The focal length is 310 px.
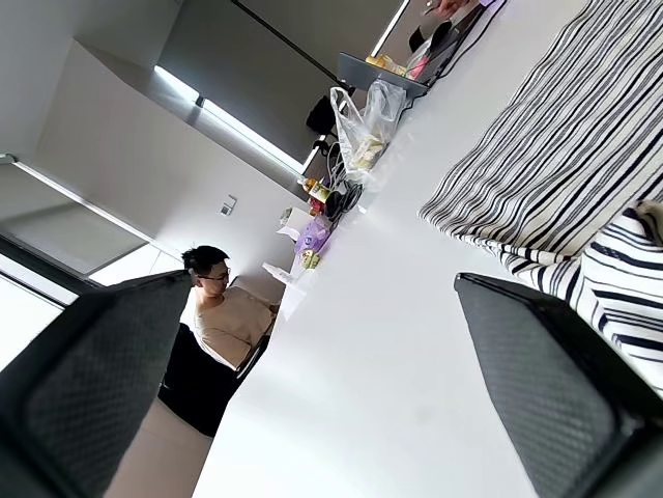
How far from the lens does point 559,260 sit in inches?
6.56

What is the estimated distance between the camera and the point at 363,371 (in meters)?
0.314

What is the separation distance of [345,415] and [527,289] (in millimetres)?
267

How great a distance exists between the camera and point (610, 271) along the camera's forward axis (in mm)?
128

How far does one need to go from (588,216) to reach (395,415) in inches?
7.19

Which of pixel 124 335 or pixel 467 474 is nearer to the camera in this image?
pixel 124 335

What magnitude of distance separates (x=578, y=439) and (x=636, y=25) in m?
0.345

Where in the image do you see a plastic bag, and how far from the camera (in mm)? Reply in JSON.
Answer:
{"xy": [363, 123], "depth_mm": 894}

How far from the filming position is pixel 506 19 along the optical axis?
556 mm

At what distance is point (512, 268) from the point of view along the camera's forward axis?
0.621 ft

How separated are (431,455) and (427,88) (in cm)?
85.4

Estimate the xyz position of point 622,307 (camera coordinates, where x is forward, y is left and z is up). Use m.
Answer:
(0.125, -0.116, -0.017)

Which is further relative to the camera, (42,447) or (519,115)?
(519,115)

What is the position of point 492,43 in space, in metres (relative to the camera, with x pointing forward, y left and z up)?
(0.553, -0.281, 0.393)

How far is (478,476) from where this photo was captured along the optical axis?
0.158m

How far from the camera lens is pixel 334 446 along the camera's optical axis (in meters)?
0.285

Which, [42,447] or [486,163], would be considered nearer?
[42,447]

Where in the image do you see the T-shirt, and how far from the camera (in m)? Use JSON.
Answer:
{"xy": [560, 156], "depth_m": 0.233}

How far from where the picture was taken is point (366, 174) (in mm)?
928
